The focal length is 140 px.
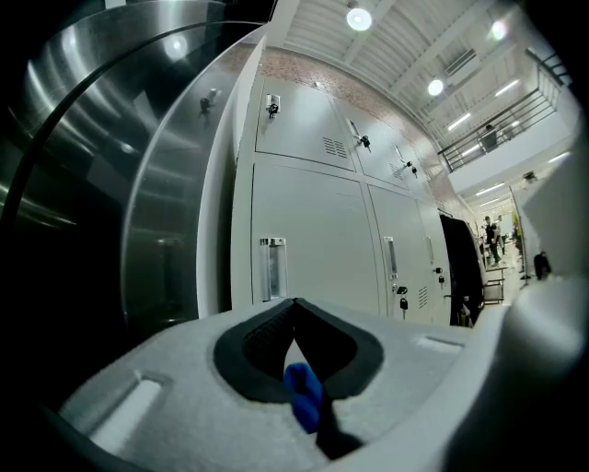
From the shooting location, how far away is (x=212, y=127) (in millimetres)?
111

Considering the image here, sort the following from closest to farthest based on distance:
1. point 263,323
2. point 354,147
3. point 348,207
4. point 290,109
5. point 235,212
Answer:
point 263,323 → point 235,212 → point 348,207 → point 290,109 → point 354,147

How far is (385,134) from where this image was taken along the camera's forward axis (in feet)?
1.636

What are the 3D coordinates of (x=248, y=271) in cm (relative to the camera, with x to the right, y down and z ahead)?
(-7.1, 5.6, 20.1)

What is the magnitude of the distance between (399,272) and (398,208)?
0.638ft

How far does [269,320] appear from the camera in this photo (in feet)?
0.240

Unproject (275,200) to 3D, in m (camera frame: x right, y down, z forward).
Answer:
(-0.034, -0.061, 0.241)

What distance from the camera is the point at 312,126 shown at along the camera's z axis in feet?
1.078

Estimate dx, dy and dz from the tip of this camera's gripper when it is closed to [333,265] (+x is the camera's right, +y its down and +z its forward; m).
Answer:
(0.064, 0.003, 0.139)

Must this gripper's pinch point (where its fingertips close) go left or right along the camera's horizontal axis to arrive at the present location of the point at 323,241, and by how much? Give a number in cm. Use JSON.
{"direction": "right", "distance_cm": 4.5}

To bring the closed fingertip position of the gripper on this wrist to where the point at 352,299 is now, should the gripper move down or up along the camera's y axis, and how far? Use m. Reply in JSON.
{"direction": "down", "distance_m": 0.073}

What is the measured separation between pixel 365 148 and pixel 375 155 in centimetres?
4.2

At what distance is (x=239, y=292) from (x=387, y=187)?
474mm

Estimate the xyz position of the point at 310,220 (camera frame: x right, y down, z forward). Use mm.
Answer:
(29, -26, 255)

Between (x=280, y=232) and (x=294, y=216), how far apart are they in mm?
41

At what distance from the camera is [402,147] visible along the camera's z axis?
537mm

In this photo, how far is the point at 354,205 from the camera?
30.2 centimetres

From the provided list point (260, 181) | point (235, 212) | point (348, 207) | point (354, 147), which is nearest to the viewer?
point (235, 212)

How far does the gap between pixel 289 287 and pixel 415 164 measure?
85.1 cm

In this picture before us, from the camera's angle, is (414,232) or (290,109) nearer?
(290,109)

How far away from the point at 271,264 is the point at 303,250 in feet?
0.192

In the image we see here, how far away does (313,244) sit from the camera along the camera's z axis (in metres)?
0.245

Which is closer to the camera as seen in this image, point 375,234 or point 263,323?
point 263,323

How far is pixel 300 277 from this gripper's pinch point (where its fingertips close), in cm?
11.6

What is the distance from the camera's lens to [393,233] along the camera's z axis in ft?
1.081

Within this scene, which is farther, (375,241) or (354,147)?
(354,147)

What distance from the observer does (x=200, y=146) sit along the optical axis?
9.8 centimetres
